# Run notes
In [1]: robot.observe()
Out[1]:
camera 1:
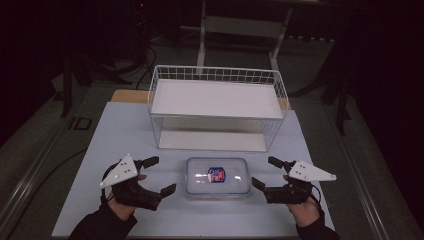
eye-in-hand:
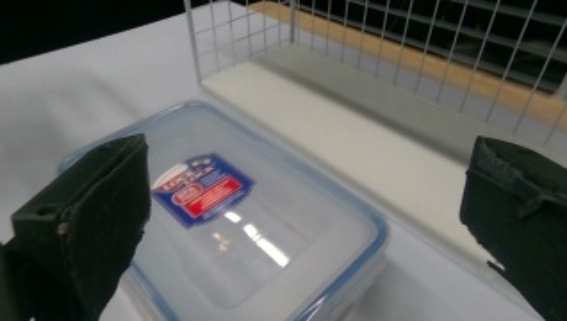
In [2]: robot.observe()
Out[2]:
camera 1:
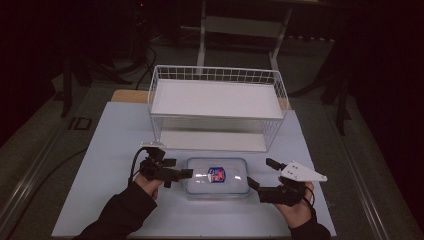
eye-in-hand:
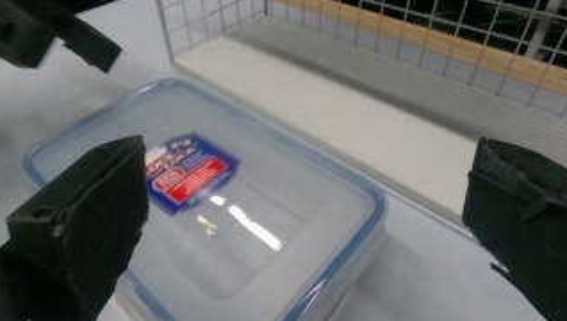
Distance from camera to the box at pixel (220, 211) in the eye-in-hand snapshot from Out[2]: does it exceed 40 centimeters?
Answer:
nope
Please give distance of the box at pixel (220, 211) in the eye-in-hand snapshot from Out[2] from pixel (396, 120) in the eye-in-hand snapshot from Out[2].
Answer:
20 centimeters
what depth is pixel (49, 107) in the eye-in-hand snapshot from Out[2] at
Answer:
37 centimeters
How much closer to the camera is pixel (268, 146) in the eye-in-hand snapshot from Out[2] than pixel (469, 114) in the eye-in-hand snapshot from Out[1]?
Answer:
17 centimeters
